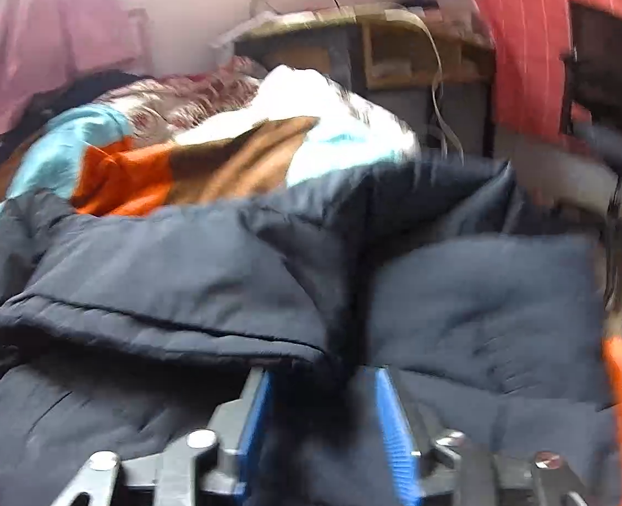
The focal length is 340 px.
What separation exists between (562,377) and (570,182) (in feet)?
4.810

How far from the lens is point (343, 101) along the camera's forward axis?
42.8 centimetres

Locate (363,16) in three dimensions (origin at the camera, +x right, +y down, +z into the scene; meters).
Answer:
(0.084, -0.412, 0.477)

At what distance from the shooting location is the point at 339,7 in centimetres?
90.7

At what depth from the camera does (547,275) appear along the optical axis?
13.2 centimetres

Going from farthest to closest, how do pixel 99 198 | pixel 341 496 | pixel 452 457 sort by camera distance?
pixel 99 198 → pixel 341 496 → pixel 452 457

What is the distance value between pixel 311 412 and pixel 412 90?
0.755 meters

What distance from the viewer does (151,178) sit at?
0.342 m

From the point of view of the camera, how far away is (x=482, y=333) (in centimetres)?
12.6

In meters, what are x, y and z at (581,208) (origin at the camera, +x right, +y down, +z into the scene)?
(1.102, -0.216, 1.059)

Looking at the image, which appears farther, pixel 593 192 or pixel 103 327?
pixel 593 192

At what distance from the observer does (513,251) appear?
0.145 m

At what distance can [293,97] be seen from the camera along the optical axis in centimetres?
40.8

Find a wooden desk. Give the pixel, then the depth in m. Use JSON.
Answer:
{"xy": [386, 43], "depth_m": 0.560}

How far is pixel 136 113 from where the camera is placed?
0.427 m

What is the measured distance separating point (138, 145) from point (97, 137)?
7.3 centimetres

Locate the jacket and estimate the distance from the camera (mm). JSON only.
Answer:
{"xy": [485, 312], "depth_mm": 132}

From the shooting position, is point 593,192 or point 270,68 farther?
point 593,192
